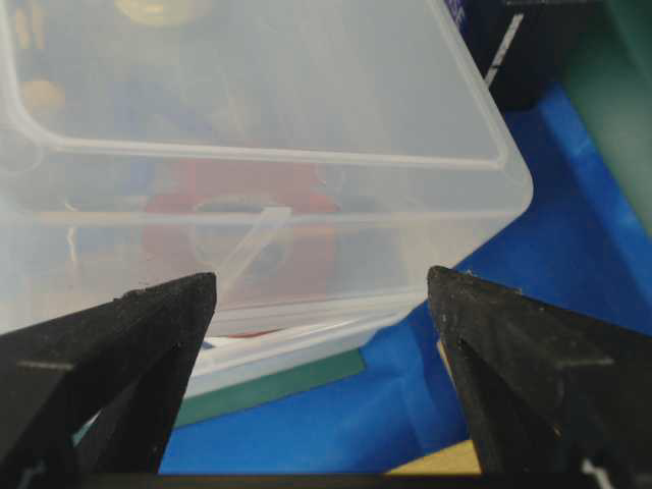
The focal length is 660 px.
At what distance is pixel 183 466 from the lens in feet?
1.000

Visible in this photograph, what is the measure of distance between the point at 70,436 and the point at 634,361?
76mm

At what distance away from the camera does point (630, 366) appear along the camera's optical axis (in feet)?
0.284

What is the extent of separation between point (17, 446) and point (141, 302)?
45 millimetres

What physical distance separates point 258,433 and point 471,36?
226 mm

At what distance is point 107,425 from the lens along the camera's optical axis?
12.1 centimetres

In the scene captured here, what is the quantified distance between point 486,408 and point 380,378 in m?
0.212

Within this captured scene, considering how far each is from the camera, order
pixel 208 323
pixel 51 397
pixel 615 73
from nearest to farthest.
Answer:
pixel 51 397
pixel 208 323
pixel 615 73

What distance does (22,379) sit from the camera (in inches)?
3.32

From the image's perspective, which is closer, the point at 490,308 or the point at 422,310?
the point at 490,308

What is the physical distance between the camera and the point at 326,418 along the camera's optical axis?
1.051 feet

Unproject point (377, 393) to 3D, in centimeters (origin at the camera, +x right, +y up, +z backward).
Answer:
(2.8, -6.9, -32.8)

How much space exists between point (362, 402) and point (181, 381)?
0.645ft

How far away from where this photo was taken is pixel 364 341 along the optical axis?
0.320m

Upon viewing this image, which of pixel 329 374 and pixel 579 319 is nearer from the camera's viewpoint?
pixel 579 319

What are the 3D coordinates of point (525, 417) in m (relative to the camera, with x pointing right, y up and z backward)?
(0.037, -0.029, -0.120)

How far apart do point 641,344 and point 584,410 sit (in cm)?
2.1

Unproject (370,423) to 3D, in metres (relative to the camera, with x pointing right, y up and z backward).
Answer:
(0.024, -0.082, -0.321)

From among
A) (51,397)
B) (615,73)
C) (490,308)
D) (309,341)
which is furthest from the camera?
(615,73)

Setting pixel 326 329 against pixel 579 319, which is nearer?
pixel 579 319

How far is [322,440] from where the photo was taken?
315mm

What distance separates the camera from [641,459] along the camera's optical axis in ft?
0.252

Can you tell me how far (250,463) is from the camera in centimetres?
30.8
